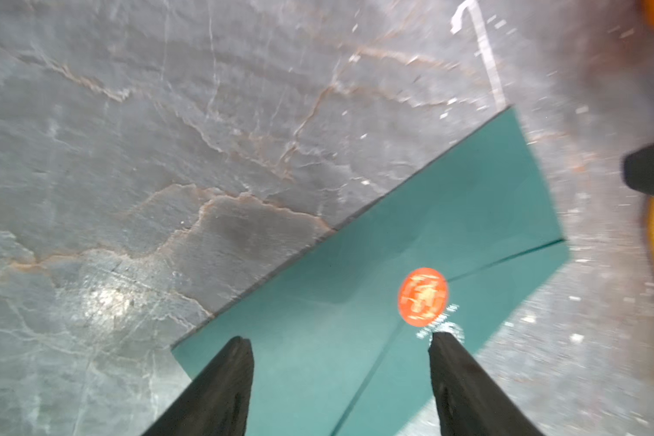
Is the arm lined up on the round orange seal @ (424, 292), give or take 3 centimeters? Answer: no
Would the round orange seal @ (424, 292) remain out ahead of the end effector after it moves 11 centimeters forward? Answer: no
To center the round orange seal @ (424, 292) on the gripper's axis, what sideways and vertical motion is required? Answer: 4.7 centimeters to the right, 3.4 centimeters down
